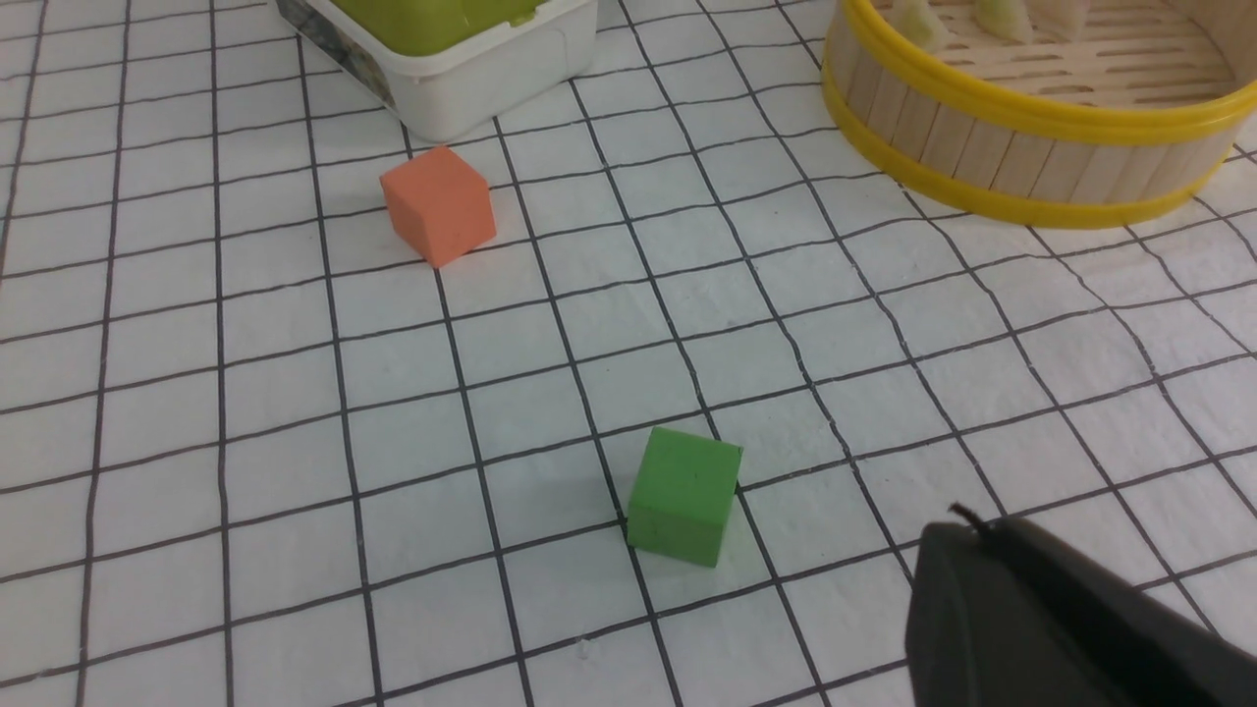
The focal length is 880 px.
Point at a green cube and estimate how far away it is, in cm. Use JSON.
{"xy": [687, 477], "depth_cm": 33.2}
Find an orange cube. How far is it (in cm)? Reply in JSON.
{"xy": [434, 188], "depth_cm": 42.9}
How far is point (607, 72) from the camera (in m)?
0.564
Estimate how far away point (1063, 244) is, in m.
0.478
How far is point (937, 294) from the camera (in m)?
0.451
